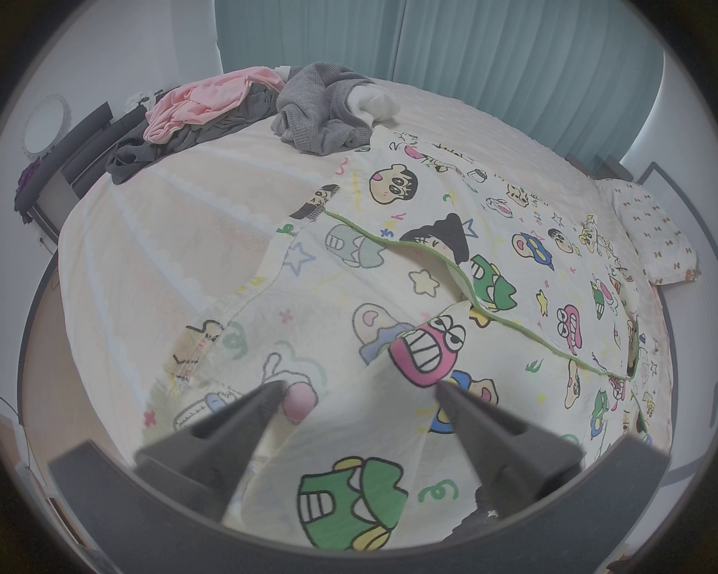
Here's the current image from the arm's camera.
For pixel [462, 205] and pixel [196, 175], whose distance to the camera is larger?

Pixel [196, 175].

I'd like to know the distance between pixel [212, 224] and pixel [196, 175].

0.124 m.

How far off is pixel [212, 224] from whoever took this picture?

0.145 m.

Distance, pixel [196, 224] to pixel [367, 325]?

0.177 m.

What's the distance to pixel [196, 224] from the camera position?

0.143 m.

